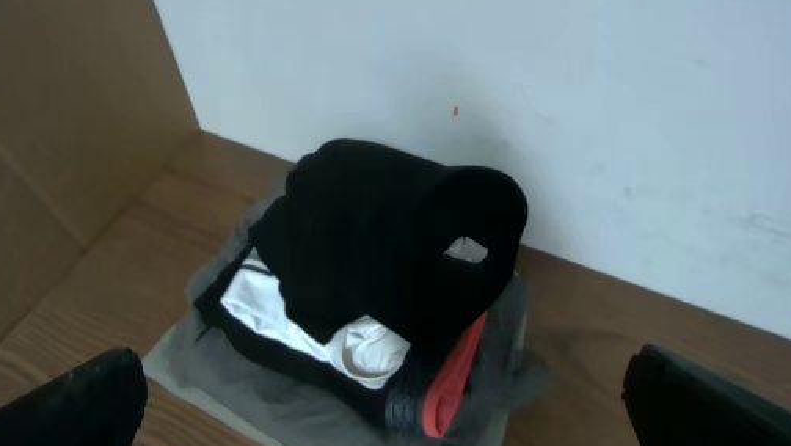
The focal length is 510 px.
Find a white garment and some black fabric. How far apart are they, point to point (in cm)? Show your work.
White garment: at (364, 350), depth ≈ 42.9 cm
Black fabric: at (364, 222), depth ≈ 44.9 cm
Difference across the image ≈ 10.7 cm
Depth difference = 44.9 − 42.9 = 2.0 cm
Distance = √(difference across the image² + depth difference²) = √(10.7² + 2.0²) = 10.9 cm
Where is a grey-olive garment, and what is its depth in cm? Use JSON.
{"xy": [278, 410], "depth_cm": 43.3}
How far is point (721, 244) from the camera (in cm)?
48.7
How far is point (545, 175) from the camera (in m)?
0.517
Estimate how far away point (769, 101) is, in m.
0.373
